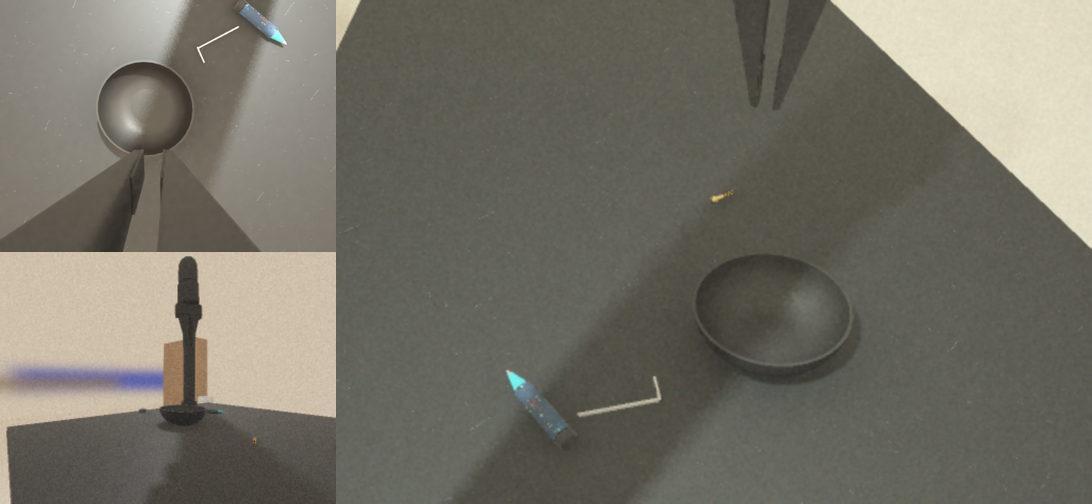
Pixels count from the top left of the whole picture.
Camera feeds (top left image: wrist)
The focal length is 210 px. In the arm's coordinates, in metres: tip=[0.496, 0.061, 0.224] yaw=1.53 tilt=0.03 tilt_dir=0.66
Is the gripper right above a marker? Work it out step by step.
Marker: at (259, 20)
Spot straight below the gripper: (162, 102)
Error right in the image ≈ 0.150 m
Error up in the image ≈ 0.127 m
Image right, in the arm's axes = (cos(yaw), sin(yaw)) = (cos(1.53), sin(1.53)) = (0.041, 0.999)
Image up, in the arm's axes = (-sin(yaw), cos(yaw)) = (-0.999, 0.041)
Move = error right × image right + error up × image up = 0.150 × (0.041, 0.999) + 0.127 × (-0.999, 0.041) = (-0.121, 0.155) m
New position = tip + move = (0.496, 0.061) + (-0.121, 0.155) = (0.375, 0.216) m
Distance to move = √((-0.121)² + 0.155²) = 0.197 m
Lined up (within 0.02 m)? 0.197 ≥ 0.02, so no
